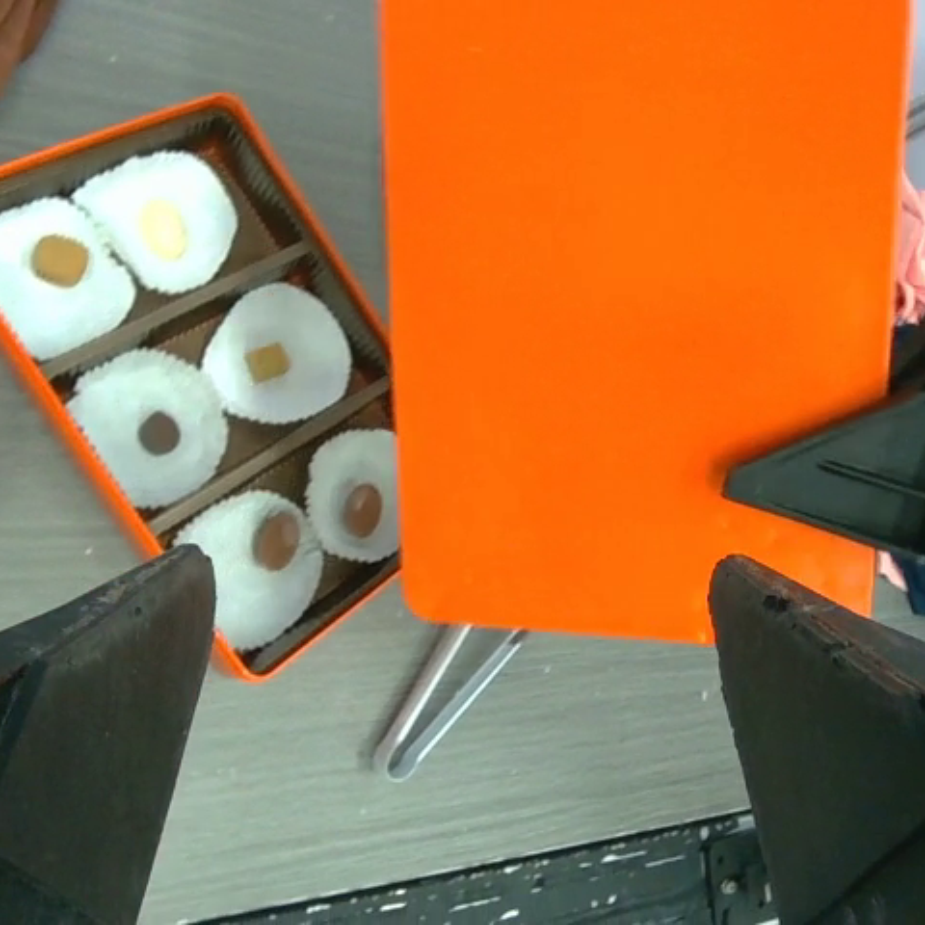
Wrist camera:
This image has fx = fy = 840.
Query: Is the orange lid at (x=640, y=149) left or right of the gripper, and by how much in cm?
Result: 6.5 centimetres to the right.
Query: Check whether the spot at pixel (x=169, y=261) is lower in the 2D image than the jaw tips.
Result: No.
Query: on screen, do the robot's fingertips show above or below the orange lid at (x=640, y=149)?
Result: Below.
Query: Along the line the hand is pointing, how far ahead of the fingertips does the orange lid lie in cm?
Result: Around 20.6 centimetres.
